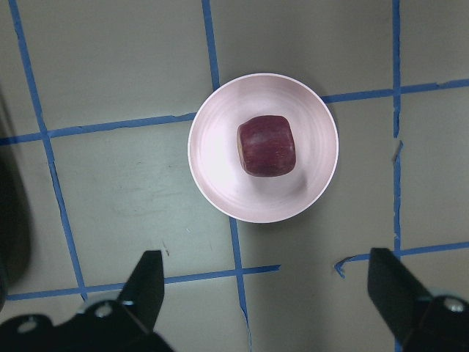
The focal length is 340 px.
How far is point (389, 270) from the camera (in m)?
0.124
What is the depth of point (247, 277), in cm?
51.0
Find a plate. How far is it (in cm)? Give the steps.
Pixel: (250, 198)
Edges: (187, 148), (338, 148)
Span in the image = 338 - 187 = 151 px
Physical span ≈ 19.2 cm
Depth = focal length · physical span / span in the image = 340 · 19.2 / 151 = 43.2 cm
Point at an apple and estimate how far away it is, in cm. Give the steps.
Pixel: (266, 143)
Edges: (261, 116), (270, 176)
Span in the image = √((270 - 261)² + (176 - 116)²) = 61 px
Physical span ≈ 6.9 cm
Depth = focal length · physical span / span in the image = 340 · 6.9 / 61 = 38.5 cm
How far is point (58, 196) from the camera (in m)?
0.473
